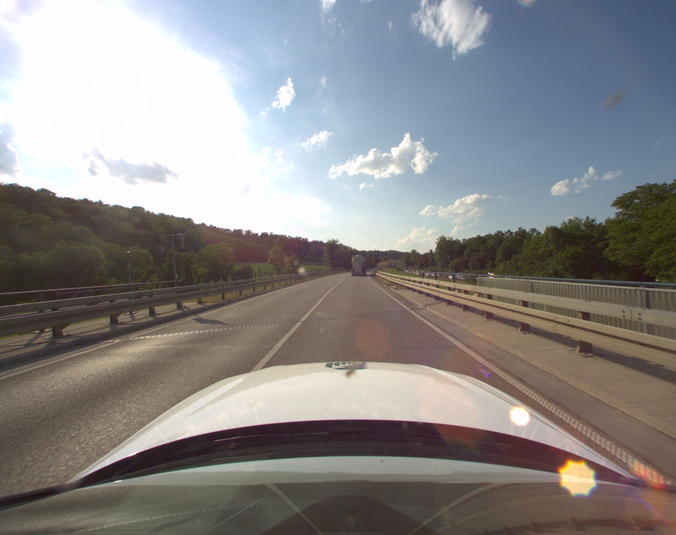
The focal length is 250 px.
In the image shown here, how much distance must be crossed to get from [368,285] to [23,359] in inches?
741

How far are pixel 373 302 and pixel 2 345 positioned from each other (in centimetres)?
1036

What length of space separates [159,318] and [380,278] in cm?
2637

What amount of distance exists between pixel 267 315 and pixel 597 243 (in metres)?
76.4

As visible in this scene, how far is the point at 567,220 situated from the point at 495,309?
96.7 m

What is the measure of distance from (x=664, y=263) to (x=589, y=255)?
2175cm

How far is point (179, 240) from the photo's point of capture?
11.1m

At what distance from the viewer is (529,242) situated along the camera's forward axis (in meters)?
78.1

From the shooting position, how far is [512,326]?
5.74m

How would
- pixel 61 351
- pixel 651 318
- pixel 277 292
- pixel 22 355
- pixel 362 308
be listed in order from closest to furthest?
1. pixel 651 318
2. pixel 22 355
3. pixel 61 351
4. pixel 362 308
5. pixel 277 292

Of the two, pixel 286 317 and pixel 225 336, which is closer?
pixel 225 336

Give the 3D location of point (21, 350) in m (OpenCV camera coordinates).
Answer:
(-6.12, 1.59, 4.82)

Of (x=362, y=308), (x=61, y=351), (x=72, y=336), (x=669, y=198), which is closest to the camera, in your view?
(x=61, y=351)

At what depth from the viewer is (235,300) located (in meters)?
12.6

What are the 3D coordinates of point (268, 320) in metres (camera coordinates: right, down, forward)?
(-2.30, 1.65, 7.81)

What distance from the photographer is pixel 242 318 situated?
8.16 meters

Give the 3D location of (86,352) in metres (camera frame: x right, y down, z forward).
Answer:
(-4.93, 1.64, 4.88)

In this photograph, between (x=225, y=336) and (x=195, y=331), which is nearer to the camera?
(x=225, y=336)

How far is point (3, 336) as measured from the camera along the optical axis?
4.53 m

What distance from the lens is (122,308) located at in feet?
23.1

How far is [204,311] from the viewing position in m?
9.57

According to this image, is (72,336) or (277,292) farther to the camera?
(277,292)

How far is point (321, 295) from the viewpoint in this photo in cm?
1413
